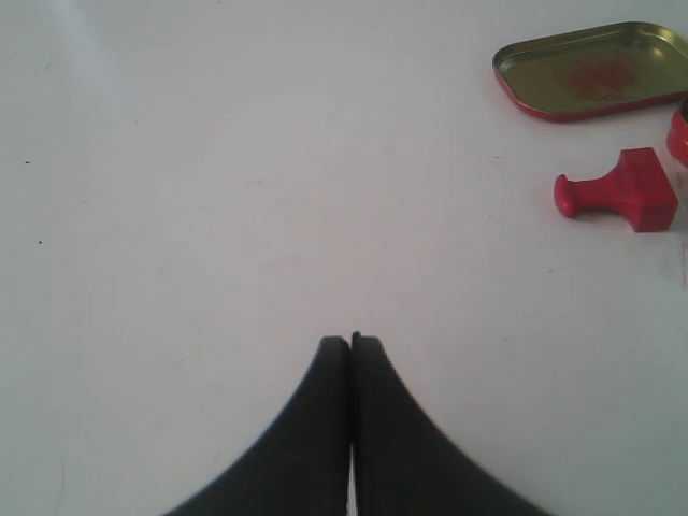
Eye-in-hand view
From the lens, point [658, 291] is about 9.7 inches away.
Point [543, 366] is at a depth of 8.8 inches.
In camera coordinates, point [201, 307] has a depth of 10.0 inches.
The image puts point [421, 456] at a depth of 2.8 inches.
The range from the camera to point [49, 105] is 14.8 inches.
Point [163, 348] has a depth from the camera of 9.5 inches.
distance from point [163, 348] to point [421, 456] is roughly 7.6 inches
